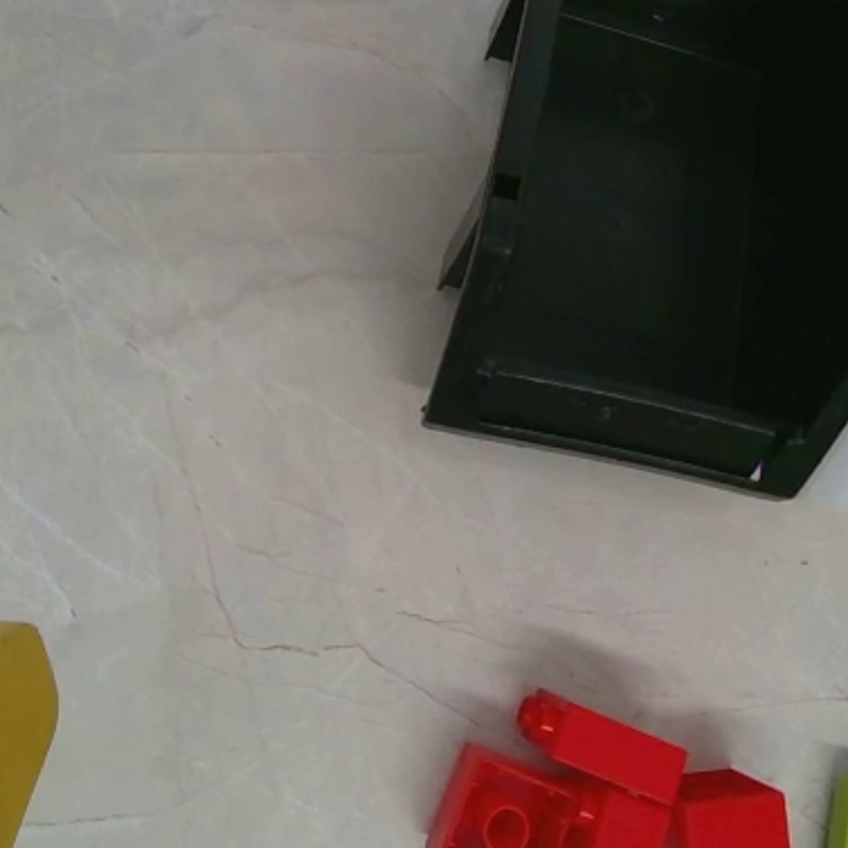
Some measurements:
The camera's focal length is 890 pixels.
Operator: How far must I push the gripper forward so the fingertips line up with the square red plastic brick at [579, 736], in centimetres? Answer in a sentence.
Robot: Only counting the approach direction, the square red plastic brick at [579, 736] is forward of the fingertip plane by 10.2 centimetres.
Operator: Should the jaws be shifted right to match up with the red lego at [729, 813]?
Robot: yep
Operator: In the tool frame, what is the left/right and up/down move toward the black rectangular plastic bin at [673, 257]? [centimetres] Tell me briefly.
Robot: You'd move 6.8 centimetres right and 4.3 centimetres down.
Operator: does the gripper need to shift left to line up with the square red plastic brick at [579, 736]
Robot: nope
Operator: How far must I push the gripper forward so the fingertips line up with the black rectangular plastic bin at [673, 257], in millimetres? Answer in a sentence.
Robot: Ignoring sideways offset, the black rectangular plastic bin at [673, 257] is ahead of the fingertips along the gripper's pointing direction by 231 millimetres.
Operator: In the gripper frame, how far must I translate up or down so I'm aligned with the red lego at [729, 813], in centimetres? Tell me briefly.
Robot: It's 15.8 centimetres down.
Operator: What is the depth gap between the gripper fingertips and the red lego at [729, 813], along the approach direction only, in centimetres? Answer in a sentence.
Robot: Depth-wise, along the approach, the red lego at [729, 813] lies in front of the fingers by 9.5 centimetres.
